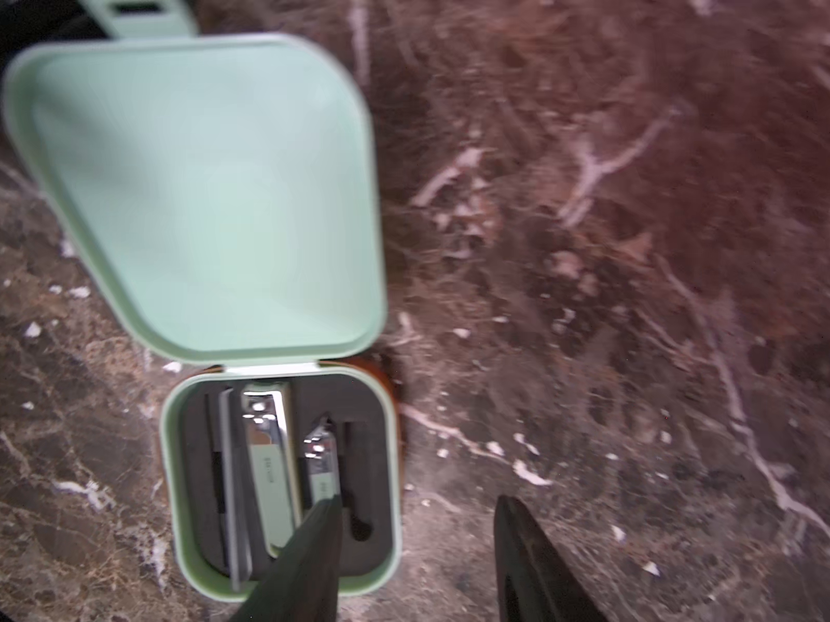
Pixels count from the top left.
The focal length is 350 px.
> Is nudging the lid to the right in the camera frame the way to close the gap between it and the gripper?
Yes
> One statement says the lid is right of the image centre; another says it is left. Which should be accepted, the first or the second?
The second
